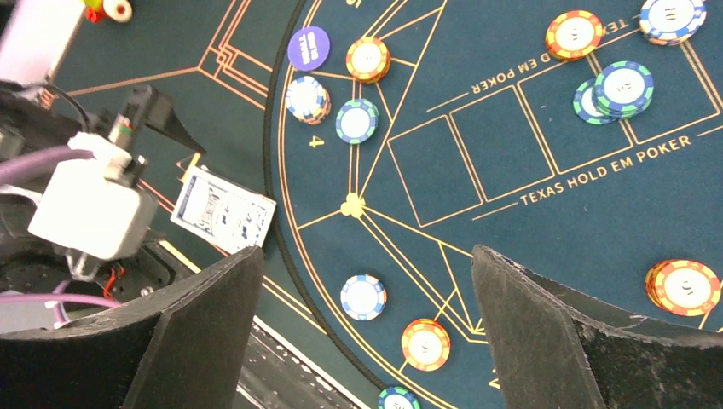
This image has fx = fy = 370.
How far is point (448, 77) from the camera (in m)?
0.34
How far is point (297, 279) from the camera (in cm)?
37.3
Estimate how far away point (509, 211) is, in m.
0.32
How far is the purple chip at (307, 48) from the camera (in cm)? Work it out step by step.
Real span ≈ 4.5 cm
Edges: (288, 55), (329, 42)
Span in the image = sqrt((329 - 288)^2 + (55 - 42)^2) = 43 px
Depth = focal length * real span / span in the image = 370 * 4.5 / 43 = 38.7 cm
